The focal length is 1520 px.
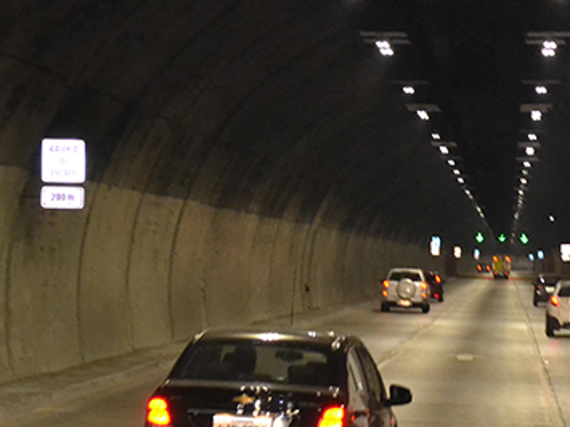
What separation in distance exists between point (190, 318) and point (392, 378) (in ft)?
29.9

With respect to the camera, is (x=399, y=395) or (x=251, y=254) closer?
(x=399, y=395)

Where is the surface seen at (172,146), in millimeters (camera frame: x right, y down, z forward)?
(-2124, -1265, 29265)

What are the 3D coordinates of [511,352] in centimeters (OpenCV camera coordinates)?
(542, 333, 3603)

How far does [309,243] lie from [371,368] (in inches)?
1563

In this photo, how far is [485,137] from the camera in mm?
48910

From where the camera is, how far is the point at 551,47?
93.3ft

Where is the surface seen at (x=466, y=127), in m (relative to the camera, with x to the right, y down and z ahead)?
(5.52, -2.63, 46.03)

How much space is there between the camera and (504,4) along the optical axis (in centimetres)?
2433

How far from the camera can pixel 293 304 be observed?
50175 millimetres

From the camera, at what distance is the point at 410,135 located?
49773mm

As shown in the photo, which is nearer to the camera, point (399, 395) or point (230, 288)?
point (399, 395)

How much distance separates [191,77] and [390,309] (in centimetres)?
3488

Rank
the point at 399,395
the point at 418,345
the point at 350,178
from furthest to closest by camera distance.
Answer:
the point at 350,178 → the point at 418,345 → the point at 399,395

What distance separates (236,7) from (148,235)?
7680mm

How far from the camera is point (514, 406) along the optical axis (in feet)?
74.2

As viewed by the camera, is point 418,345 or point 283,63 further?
point 418,345

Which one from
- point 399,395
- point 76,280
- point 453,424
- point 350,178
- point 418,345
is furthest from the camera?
point 350,178

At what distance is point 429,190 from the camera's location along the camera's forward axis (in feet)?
248

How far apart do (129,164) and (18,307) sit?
503 cm

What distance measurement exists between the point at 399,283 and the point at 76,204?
3799 cm

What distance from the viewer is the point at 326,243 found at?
185 ft

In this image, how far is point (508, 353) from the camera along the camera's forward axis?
116 feet
